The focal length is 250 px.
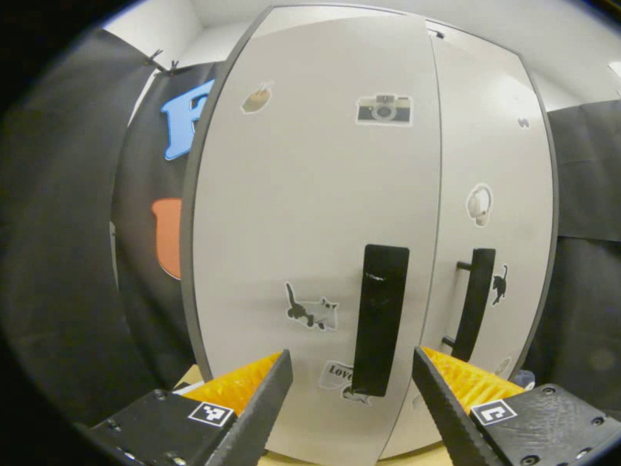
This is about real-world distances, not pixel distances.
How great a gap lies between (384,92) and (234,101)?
0.16 meters

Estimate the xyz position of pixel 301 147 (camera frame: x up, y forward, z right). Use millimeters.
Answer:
(87, 212, -10)

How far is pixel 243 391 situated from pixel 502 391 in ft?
0.38

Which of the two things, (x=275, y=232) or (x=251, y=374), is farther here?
(x=275, y=232)

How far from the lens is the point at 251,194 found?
0.723 ft

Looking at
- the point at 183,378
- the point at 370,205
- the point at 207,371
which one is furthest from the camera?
the point at 183,378

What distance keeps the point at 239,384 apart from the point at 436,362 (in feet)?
0.34

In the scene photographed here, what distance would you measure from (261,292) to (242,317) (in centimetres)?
3.9

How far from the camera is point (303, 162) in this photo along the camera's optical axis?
212mm

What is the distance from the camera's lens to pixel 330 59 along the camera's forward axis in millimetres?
206

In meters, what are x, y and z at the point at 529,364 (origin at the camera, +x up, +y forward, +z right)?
(-0.736, 0.675, 1.023)

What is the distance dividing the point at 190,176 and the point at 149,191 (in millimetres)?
647

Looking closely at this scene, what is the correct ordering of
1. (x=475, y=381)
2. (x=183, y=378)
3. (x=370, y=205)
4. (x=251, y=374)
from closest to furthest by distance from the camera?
(x=475, y=381), (x=251, y=374), (x=370, y=205), (x=183, y=378)

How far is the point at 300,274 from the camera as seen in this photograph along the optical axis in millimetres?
214

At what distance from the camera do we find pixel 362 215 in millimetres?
205

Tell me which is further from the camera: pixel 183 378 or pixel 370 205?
pixel 183 378

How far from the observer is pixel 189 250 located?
0.773ft

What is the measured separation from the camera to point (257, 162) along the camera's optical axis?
219 millimetres

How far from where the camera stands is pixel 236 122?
223 mm

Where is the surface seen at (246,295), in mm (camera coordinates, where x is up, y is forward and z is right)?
(-65, 223, -63)

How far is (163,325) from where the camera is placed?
0.73 meters

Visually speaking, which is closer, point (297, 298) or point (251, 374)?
point (251, 374)

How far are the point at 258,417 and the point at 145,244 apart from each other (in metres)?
0.84
